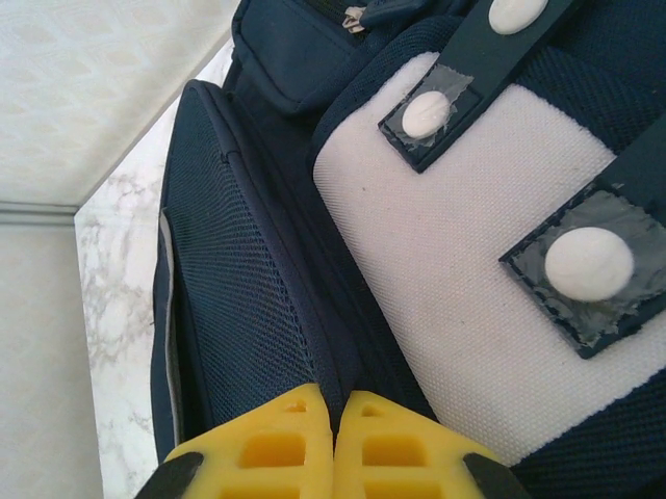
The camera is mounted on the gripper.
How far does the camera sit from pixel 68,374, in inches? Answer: Roughly 26.3in.
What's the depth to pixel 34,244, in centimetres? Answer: Pixel 34,244 sits about 67.5cm away.
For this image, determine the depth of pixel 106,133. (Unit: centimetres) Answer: 50.8cm, roughly.
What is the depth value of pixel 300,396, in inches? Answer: 3.3in, roughly.
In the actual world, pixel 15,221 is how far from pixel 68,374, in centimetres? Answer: Just about 26.6cm.
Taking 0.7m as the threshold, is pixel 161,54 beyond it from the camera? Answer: No
